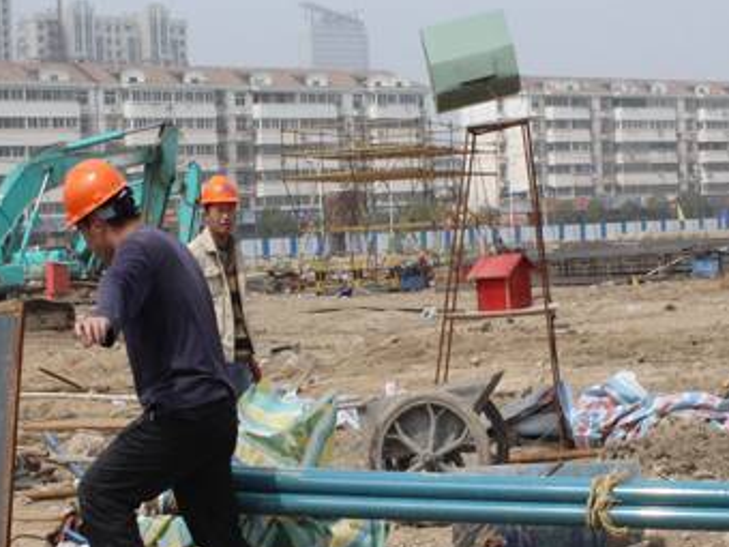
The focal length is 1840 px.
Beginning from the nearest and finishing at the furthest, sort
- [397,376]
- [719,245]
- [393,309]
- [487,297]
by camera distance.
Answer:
[487,297], [397,376], [393,309], [719,245]

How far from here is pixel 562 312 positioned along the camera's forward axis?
3494 centimetres

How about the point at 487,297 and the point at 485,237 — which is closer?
the point at 487,297

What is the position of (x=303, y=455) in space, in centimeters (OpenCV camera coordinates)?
(-23, 68, 690)

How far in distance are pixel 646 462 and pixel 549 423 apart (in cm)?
79

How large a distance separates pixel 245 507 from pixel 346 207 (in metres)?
46.5

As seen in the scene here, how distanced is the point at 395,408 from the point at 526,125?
2893mm

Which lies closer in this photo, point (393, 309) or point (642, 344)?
point (642, 344)

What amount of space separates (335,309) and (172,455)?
34.2 metres

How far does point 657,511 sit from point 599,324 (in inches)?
1034

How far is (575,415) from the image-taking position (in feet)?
51.1

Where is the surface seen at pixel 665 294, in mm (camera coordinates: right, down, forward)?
(6329, 449, 38475)

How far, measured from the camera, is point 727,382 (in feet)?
65.0

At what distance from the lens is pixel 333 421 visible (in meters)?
7.26

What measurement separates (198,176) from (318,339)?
3.55m

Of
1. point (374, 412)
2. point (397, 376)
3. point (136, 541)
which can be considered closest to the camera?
point (136, 541)

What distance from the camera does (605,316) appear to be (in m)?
33.8

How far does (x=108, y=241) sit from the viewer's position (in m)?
6.14

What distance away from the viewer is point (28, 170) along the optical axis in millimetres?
34016

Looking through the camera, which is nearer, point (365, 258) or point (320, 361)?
point (320, 361)

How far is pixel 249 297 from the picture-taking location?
45.8 meters

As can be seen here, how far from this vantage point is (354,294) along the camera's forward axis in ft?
152

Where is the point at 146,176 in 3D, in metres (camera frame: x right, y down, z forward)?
(-3.54, -1.57, 30.20)
